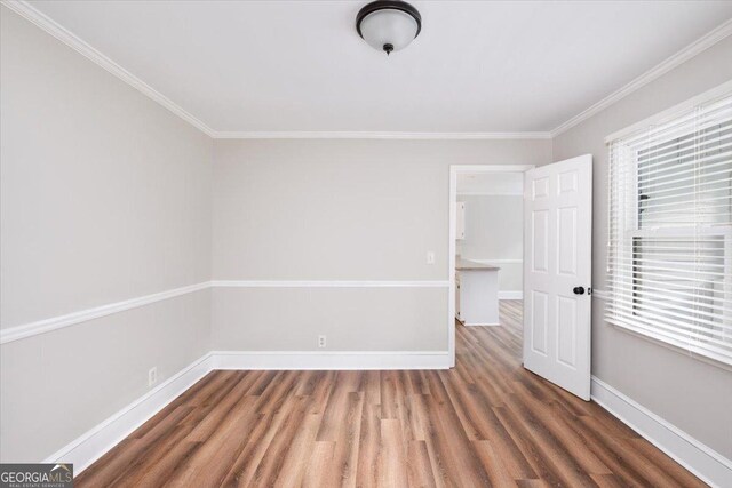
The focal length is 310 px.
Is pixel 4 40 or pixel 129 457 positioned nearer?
pixel 4 40

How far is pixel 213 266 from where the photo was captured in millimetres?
3398

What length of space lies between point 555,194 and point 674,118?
1038mm

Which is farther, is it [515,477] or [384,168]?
[384,168]

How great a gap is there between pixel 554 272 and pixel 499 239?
4844 millimetres

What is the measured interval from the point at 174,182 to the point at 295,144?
4.09 feet

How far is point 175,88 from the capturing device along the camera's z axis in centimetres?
242

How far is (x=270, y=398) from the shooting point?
9.03 feet

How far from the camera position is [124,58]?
6.63 ft

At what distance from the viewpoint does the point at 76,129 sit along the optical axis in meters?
1.83

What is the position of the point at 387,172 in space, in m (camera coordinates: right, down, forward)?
(0.23, -0.79, 3.41)

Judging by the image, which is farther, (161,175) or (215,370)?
(215,370)

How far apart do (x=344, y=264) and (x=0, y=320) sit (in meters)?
2.46

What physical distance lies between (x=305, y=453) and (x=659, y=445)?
7.69ft

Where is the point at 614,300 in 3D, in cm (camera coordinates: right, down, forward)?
(201, 45, 253)

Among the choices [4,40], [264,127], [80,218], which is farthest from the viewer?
[264,127]

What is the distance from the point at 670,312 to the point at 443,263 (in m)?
1.81

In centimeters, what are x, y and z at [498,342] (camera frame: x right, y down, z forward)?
(181, 135, 429)

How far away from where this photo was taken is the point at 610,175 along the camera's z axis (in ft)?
8.45

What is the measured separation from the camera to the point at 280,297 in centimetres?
341

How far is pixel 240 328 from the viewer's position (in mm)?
3402

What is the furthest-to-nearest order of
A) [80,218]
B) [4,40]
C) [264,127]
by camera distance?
[264,127], [80,218], [4,40]

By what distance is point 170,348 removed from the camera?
272 cm
